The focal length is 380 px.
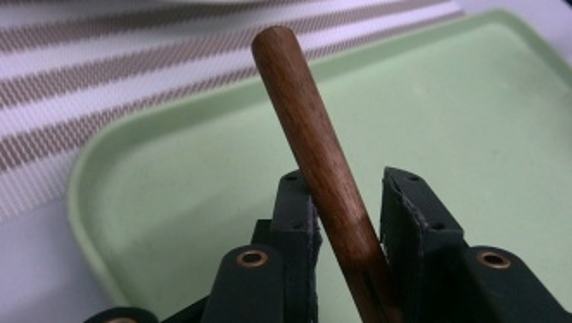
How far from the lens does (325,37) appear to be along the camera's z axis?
8.71 inches

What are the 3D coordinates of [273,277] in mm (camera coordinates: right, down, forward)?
(-2, 20, 64)

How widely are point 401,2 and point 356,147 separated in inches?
6.32

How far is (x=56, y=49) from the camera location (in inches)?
6.00

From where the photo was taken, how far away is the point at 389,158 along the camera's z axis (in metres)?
0.18

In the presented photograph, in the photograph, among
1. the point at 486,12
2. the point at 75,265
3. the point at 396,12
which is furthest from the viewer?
the point at 486,12

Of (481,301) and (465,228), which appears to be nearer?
(481,301)

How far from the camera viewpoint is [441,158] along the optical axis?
20.0 centimetres

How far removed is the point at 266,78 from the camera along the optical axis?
0.282 feet

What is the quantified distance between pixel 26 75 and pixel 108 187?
0.176 ft

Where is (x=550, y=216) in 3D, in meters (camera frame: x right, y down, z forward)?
(0.158, 0.033, 0.210)

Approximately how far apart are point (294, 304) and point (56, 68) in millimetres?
130

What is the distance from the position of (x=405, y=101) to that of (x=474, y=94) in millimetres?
68

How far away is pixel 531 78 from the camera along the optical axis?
0.965 feet

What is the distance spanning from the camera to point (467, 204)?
0.19 m

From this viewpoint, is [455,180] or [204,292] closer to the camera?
[204,292]

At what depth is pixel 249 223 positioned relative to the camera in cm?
14.0

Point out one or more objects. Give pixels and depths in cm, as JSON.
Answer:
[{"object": "fork handle", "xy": [330, 177], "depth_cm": 8.4}]
